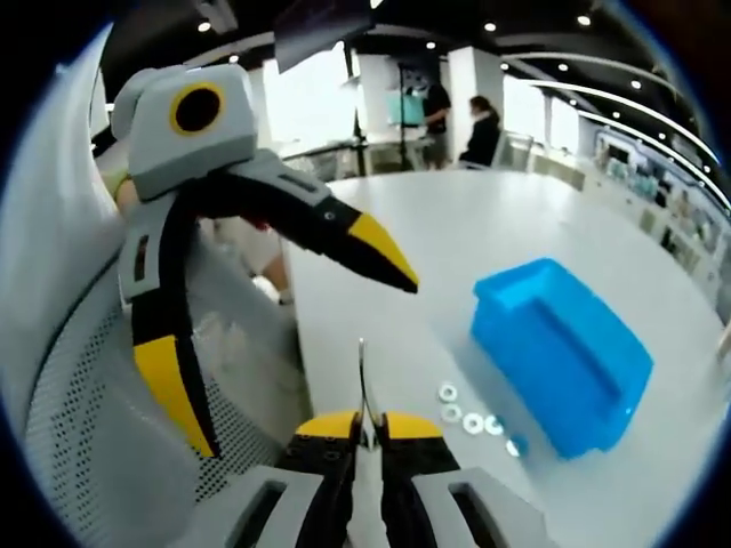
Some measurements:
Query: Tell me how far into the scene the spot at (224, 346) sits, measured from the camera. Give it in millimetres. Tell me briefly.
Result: 168 mm, roughly.
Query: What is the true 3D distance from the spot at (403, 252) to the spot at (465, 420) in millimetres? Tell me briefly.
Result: Roughly 233 mm in a straight line.
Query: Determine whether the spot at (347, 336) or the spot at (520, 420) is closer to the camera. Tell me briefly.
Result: I'd say the spot at (520, 420).
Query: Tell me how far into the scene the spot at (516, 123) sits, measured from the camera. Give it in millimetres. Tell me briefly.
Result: Its depth is about 2970 mm.
